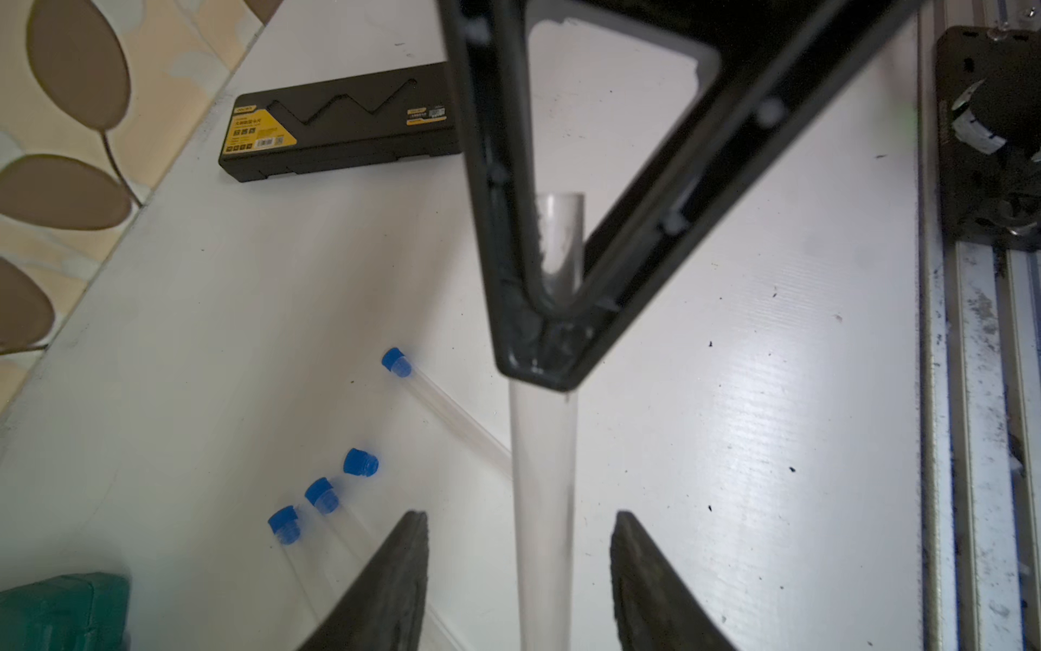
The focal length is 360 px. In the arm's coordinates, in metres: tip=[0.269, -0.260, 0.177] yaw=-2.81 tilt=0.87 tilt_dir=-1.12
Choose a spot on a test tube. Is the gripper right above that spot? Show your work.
Test tube: pixel (479, 439)
Going straight down, the gripper lands at: (552, 502)
Offset right in the picture ~ -0.052 m
Offset up in the picture ~ 0.039 m
Picture right, in the arm's axes = (cos(yaw), sin(yaw)) = (cos(-2.81), sin(-2.81)) = (-0.946, -0.326)
Picture up, in the arm's axes = (-sin(yaw), cos(yaw)) = (0.326, -0.946)
Move = offset right * picture right + offset up * picture up = -0.052 * (-0.946, -0.326) + 0.039 * (0.326, -0.946) = (0.062, -0.020) m
New position = tip + move = (0.269, -0.260) + (0.062, -0.020) = (0.331, -0.280) m
Length of the move = sqrt(0.062**2 + (-0.020)**2) = 0.065 m
Lined up (within 0.02 m)? 0.065 >= 0.02, so no
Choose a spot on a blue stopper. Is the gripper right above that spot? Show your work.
Blue stopper: pixel (359, 464)
Going straight down, the gripper lands at: (552, 502)
Offset right in the picture ~ -0.135 m
Offset up in the picture ~ 0.023 m
Picture right, in the arm's axes = (cos(yaw), sin(yaw)) = (cos(-2.81), sin(-2.81)) = (-0.946, -0.326)
Picture up, in the arm's axes = (-sin(yaw), cos(yaw)) = (0.326, -0.946)
Move = offset right * picture right + offset up * picture up = -0.135 * (-0.946, -0.326) + 0.023 * (0.326, -0.946) = (0.135, 0.022) m
New position = tip + move = (0.269, -0.260) + (0.135, 0.022) = (0.404, -0.238) m
Length of the move = sqrt(0.135**2 + 0.022**2) = 0.137 m
Lined up (within 0.02 m)? 0.137 >= 0.02, so no
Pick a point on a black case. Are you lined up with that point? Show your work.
Black case: pixel (374, 118)
Going straight down, the gripper lands at: (552, 502)
Offset right in the picture ~ -0.156 m
Offset up in the picture ~ 0.314 m
Picture right, in the arm's axes = (cos(yaw), sin(yaw)) = (cos(-2.81), sin(-2.81)) = (-0.946, -0.326)
Picture up, in the arm's axes = (-sin(yaw), cos(yaw)) = (0.326, -0.946)
Move = offset right * picture right + offset up * picture up = -0.156 * (-0.946, -0.326) + 0.314 * (0.326, -0.946) = (0.250, -0.246) m
New position = tip + move = (0.269, -0.260) + (0.250, -0.246) = (0.519, -0.506) m
Length of the move = sqrt(0.250**2 + (-0.246)**2) = 0.351 m
Lined up (within 0.02 m)? 0.351 >= 0.02, so no
